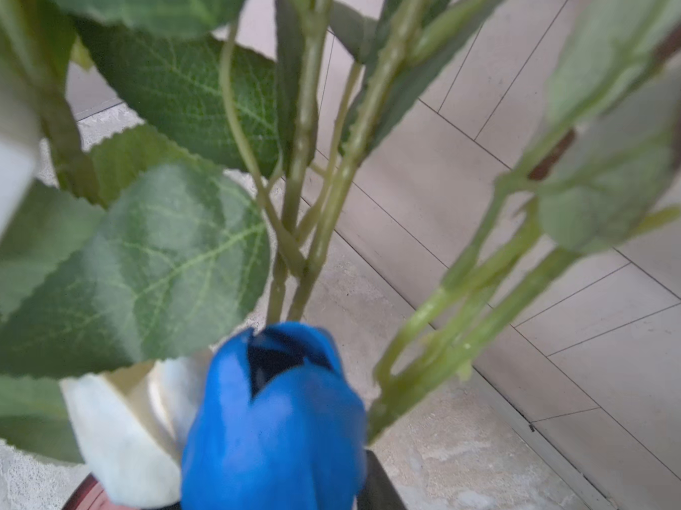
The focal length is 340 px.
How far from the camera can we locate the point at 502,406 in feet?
1.308

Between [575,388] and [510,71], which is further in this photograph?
[575,388]

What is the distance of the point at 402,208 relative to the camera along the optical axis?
35.4 cm

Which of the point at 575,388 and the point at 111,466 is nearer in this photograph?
the point at 111,466

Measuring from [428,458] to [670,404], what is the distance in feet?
0.647

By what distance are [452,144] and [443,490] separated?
0.306 metres

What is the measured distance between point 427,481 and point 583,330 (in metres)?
0.195

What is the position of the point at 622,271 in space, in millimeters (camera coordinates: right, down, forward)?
(194, 11, 257)

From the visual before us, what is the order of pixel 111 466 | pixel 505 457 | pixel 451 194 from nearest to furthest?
1. pixel 111 466
2. pixel 451 194
3. pixel 505 457

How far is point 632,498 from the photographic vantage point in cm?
36.3

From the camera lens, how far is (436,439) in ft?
1.190

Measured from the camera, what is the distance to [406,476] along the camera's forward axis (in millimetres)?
338

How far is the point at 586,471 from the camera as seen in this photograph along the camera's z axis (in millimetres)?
382

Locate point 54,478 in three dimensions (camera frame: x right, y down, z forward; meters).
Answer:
(-0.261, 0.190, 0.273)

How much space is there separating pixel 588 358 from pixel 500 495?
158 millimetres

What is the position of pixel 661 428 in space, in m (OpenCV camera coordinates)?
(0.260, 0.133, 0.302)

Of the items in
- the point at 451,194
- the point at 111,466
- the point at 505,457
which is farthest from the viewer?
the point at 505,457

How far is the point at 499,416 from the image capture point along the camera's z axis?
0.392 m

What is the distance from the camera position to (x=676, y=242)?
0.751ft

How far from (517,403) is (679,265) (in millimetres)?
220

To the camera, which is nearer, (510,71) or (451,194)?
(510,71)

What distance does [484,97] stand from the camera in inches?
10.03
